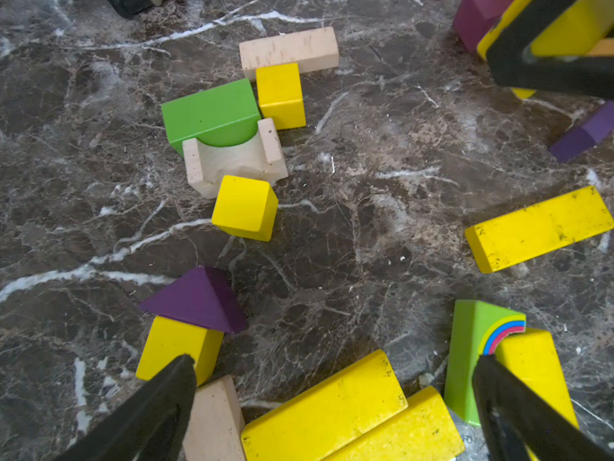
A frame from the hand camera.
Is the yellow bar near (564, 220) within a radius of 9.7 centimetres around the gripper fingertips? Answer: No.
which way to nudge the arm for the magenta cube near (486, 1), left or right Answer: Right.
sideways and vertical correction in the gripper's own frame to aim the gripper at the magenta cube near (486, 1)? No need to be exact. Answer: 11 centimetres right, 13 centimetres up.
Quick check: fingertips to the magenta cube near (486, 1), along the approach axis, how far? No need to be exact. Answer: Roughly 19 centimetres.
